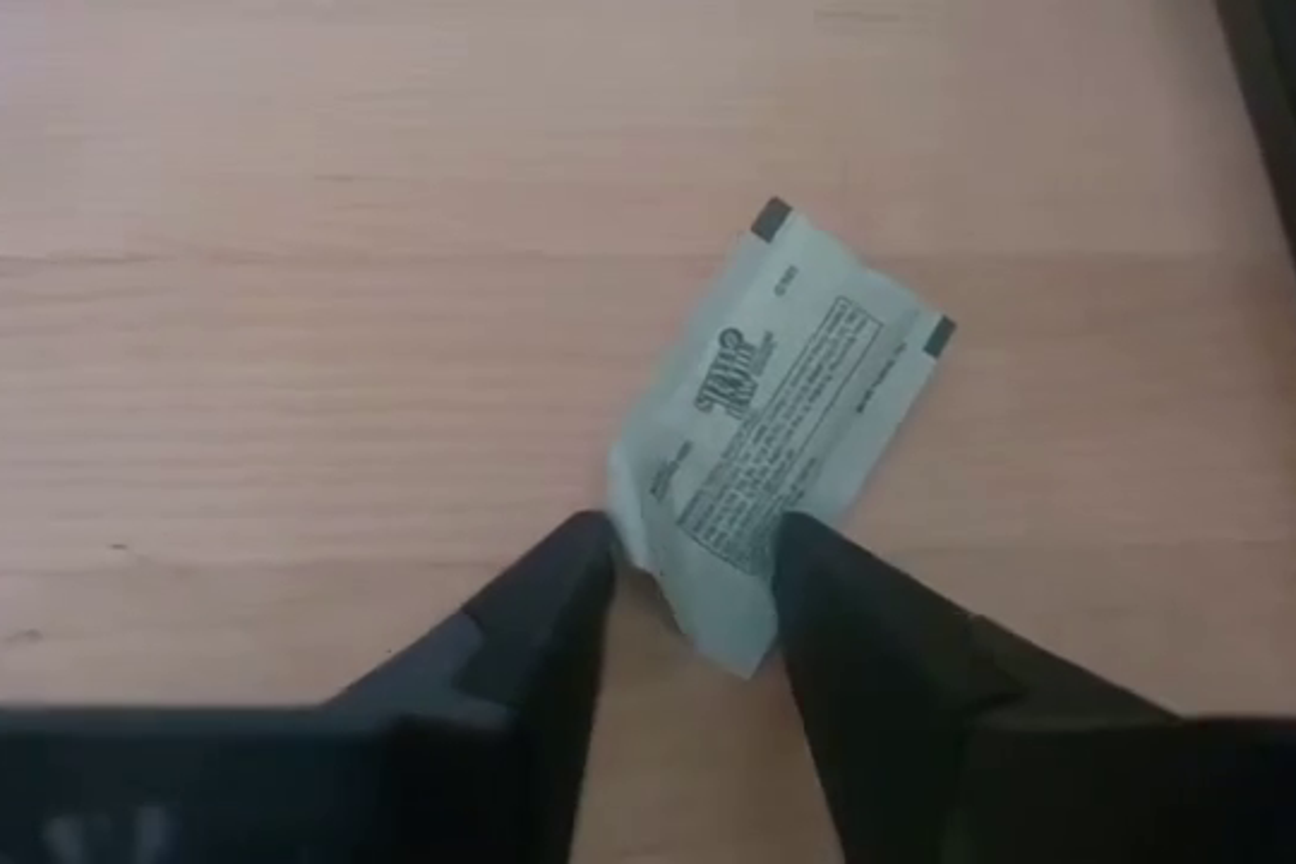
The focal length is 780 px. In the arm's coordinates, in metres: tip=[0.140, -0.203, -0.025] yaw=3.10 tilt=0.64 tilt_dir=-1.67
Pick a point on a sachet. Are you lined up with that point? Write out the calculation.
Sachet: pixel (778, 452)
Where the gripper would land if lowered straight down: (695, 563)
Offset right in the image ≈ 0.011 m
Offset up in the image ≈ 0.015 m
Image right, in the arm's axes = (cos(yaw), sin(yaw)) = (cos(3.10), sin(3.10)) = (-0.999, 0.042)
Image up, in the arm's axes = (-sin(yaw), cos(yaw)) = (-0.042, -0.999)
Move = offset right · image right + offset up · image up = 0.011 · (-0.999, 0.042) + 0.015 · (-0.042, -0.999) = (-0.012, -0.015) m
Goal = tip + move = (0.140, -0.203) + (-0.012, -0.015) = (0.128, -0.218) m
Distance to move = √((-0.012)² + (-0.015)²) = 0.019 m
Lined up (within 0.02 m)? 0.019 < 0.02, so yes
